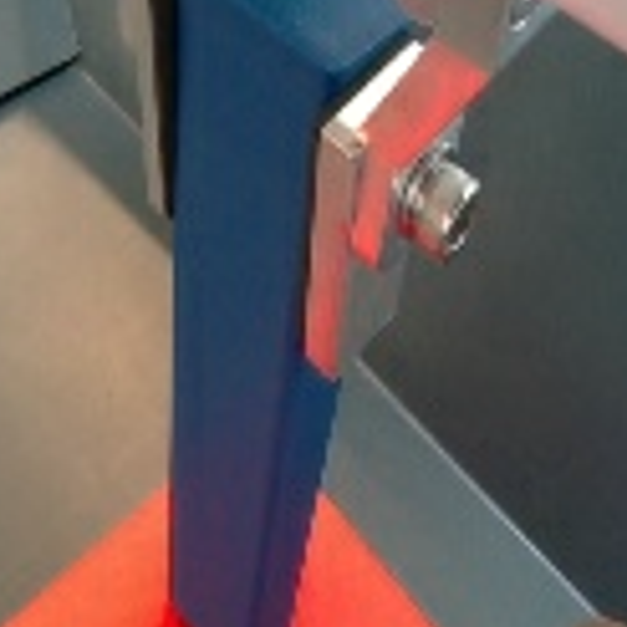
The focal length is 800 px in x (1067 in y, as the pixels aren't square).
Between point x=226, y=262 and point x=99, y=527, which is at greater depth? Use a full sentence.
Comparing how far point x=226, y=262 and point x=99, y=527 are from the camera, the farther is point x=99, y=527.
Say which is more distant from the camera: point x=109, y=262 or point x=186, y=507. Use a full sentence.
Ranking point x=109, y=262 and point x=186, y=507 by depth, the farther comes out as point x=109, y=262.
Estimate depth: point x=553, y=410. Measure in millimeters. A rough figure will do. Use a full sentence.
The depth of point x=553, y=410 is 320 mm.
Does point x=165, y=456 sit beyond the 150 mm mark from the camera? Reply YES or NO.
YES.
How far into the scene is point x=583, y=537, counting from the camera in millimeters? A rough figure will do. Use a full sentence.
The z-distance from the camera to point x=583, y=537 is 322 mm.
